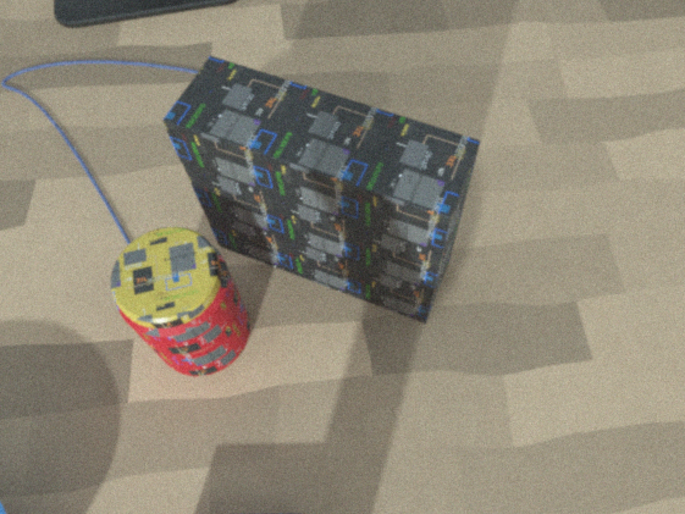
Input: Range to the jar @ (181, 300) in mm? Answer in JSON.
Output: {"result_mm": 411}
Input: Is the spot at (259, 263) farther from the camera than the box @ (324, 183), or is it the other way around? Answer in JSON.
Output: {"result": "spot at (259, 263)"}
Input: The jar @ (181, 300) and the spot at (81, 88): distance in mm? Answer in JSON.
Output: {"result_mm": 369}
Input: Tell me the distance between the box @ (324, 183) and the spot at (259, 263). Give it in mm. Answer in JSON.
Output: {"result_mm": 188}
